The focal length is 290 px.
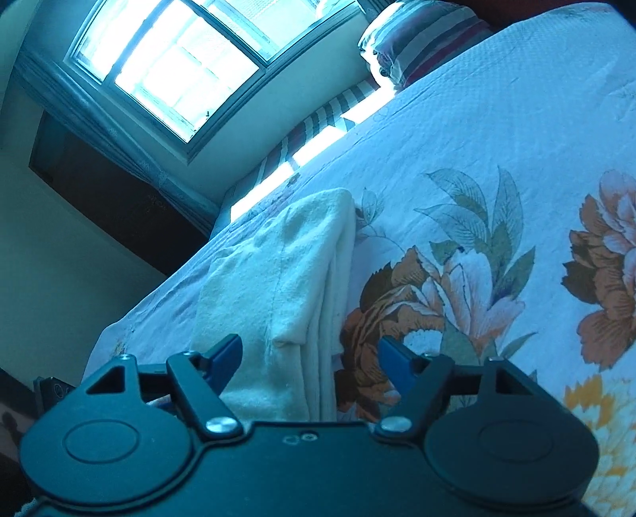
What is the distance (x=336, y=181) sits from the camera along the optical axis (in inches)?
13.13

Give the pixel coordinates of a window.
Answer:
[191, 60]

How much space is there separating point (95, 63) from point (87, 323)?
2.134m

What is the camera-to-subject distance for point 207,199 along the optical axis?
2.126 metres

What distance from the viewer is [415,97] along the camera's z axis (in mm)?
313

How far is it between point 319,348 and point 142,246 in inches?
110.10

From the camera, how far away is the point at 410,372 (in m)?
0.094

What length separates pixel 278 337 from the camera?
0.598 ft

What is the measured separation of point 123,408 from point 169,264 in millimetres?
2879

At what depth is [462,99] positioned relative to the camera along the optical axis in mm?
241

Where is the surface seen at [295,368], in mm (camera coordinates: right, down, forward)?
(-9, 59, 175)

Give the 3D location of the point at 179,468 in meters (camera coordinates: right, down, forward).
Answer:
(-0.024, 0.037, 0.042)

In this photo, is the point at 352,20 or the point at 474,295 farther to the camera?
the point at 352,20

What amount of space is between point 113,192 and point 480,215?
2.644 metres

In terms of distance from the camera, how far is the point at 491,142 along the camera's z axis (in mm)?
189

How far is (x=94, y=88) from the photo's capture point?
1.420 metres

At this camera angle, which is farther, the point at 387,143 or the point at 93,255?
the point at 93,255

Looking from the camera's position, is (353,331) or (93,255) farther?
(93,255)
